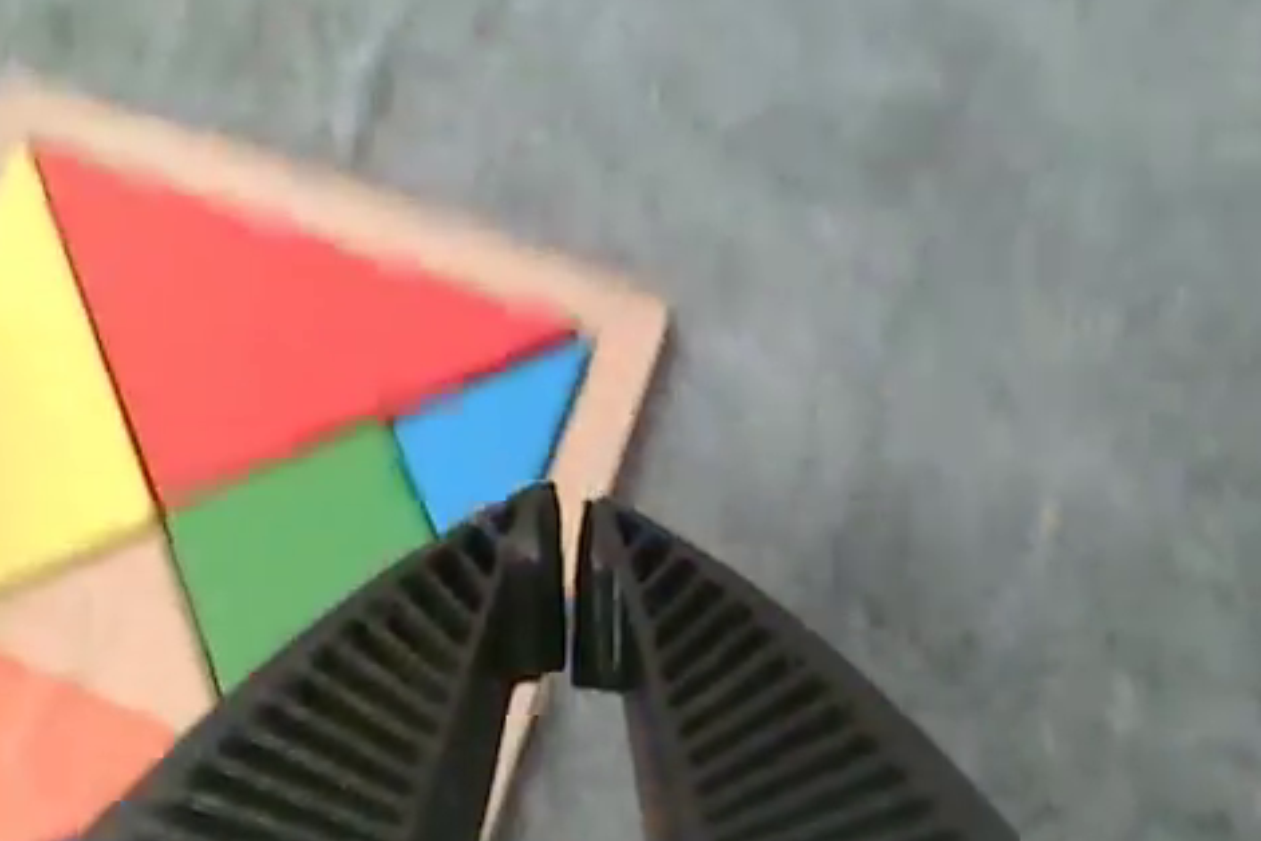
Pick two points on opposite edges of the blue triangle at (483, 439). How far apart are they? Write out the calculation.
Real span ≈ 2.9 cm
Endpoints: (411, 479), (574, 391)
Span in the image = √((574 - 411)² + (479 - 391)²) = 185 px
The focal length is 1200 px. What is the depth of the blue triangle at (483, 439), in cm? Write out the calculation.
Distance = focal length × real span / span in the image = 1200 × 2.9 / 185 = 18.8 cm
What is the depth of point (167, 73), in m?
0.223
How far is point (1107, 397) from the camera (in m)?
0.209
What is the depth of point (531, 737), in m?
0.181
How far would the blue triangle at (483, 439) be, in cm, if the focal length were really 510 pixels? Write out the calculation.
Distance = focal length × real span / span in the image = 510 × 2.9 / 185 = 8.0 cm
